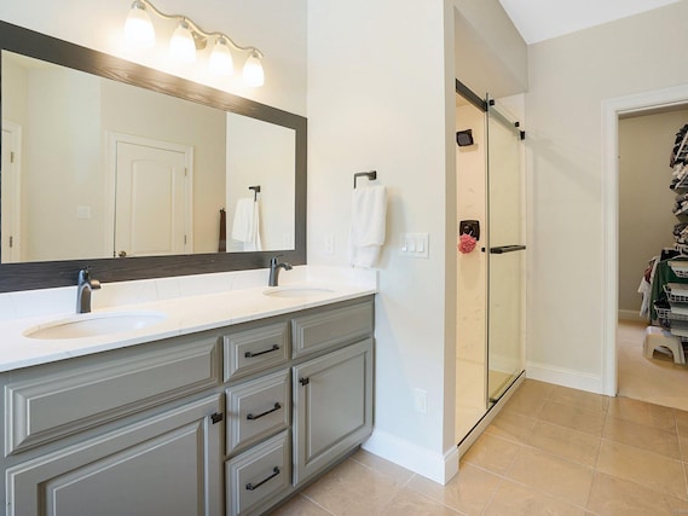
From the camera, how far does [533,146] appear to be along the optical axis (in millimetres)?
2892

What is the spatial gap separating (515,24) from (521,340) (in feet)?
7.63

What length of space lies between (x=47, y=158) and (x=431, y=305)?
164 cm

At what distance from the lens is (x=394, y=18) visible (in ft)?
6.08

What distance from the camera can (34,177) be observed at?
1352mm

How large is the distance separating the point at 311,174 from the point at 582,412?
228cm

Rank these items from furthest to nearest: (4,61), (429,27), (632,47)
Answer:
(632,47) > (429,27) > (4,61)

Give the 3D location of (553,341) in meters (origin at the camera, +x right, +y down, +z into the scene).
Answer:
(1.61, 0.64, 2.87)

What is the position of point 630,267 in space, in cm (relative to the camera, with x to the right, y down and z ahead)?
(374, 13, 486)

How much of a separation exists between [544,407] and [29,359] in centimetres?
271

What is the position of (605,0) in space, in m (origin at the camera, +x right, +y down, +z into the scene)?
(1.64, -1.62, 2.34)

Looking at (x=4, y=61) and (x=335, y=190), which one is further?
(x=335, y=190)

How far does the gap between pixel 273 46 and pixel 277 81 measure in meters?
0.18

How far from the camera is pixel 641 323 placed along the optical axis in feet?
15.3

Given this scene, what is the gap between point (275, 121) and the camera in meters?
2.10

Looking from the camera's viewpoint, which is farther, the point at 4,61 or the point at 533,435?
the point at 533,435

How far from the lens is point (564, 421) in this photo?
229 centimetres

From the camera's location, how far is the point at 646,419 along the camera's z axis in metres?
2.28

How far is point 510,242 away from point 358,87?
1549 mm

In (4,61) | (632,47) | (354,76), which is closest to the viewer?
(4,61)

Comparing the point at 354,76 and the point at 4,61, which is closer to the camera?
the point at 4,61

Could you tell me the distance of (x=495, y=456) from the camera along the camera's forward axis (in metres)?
1.94

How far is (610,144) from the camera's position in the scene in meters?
2.58
